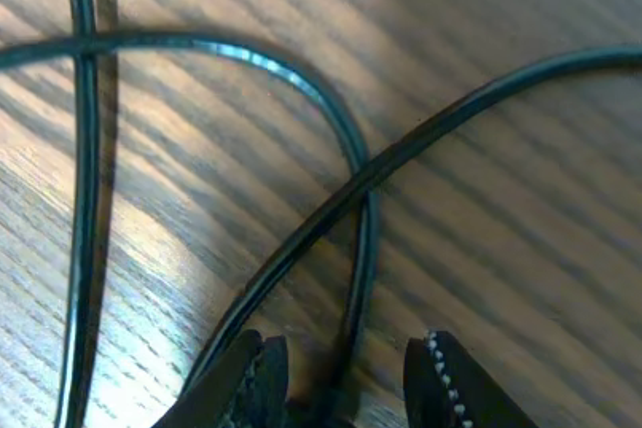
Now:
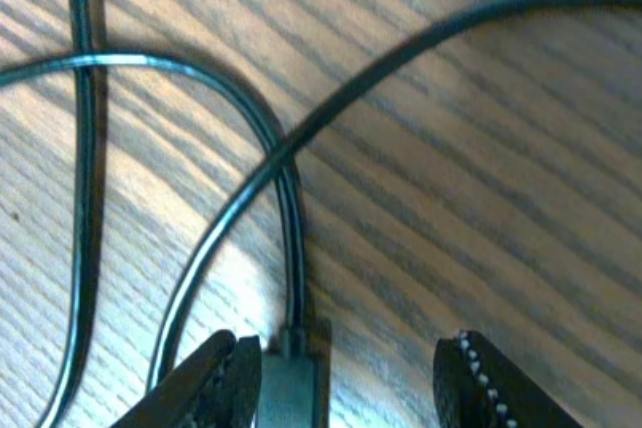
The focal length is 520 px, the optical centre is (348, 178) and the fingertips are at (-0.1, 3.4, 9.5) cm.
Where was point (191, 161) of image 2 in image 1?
[214, 218]
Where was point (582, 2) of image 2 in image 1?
out of view
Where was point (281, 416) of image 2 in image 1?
out of view
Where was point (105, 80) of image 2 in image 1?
[115, 119]
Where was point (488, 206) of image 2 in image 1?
[544, 278]
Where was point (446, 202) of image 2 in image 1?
[498, 271]
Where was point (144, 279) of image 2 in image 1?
[152, 355]
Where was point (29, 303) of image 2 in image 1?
[4, 382]
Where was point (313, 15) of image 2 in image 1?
[356, 57]
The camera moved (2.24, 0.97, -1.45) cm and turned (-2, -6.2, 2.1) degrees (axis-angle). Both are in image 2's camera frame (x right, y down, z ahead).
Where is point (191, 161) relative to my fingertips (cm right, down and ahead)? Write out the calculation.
In image 1: (214, 218)
Lens distortion: small
Corrected for the turn = (214, 218) rotated by (2, 6.2, -2.1) degrees = (274, 203)
Disparity in x = 274 − 191 = 83 px
Pixels from centre = 274 − 348 = -74 px
Depth = (focal length × move right − pixels from centre × move ahead) ÷ disparity = (520 × 2.24 − (-74) × (-1.45)) ÷ 83 = (1164.8 − 107.3) ÷ 83 = 1057.5 ÷ 83 = 12.7 cm
Right of the camera = (x − centre x) × depth ÷ focal length = (191 − 348) × 12.7 ÷ 520 = -3.8 cm
Down from the camera = (y − centre y) × depth ÷ focal length = (161 − 178) × 12.7 ÷ 520 = -0.4 cm
Offset = (right, down, depth) − fingertips = (-3.8, -0.4, 12.7) − (-0.1, 3.4, 9.5) = (-3.7, -3.8, 3.2) cm
Between the fingers? no
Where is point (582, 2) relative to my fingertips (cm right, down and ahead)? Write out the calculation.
In image 1: out of view, so can't triangulate
Depth ≈ 12.3 cm
Right of the camera = (x − centre x) × depth ÷ focal length = (582 − 348) × 12.3 ÷ 520 = 5.5 cm
Down from the camera = (y − centre y) × depth ÷ focal length = (2 − 178) × 12.3 ÷ 520 = -4.2 cm
Offset = (right, down, depth) − fingertips = (5.5, -4.2, 12.3) − (-0.1, 3.4, 9.5) = (5.6, -7.6, 2.8) cm
Between the fingers? no
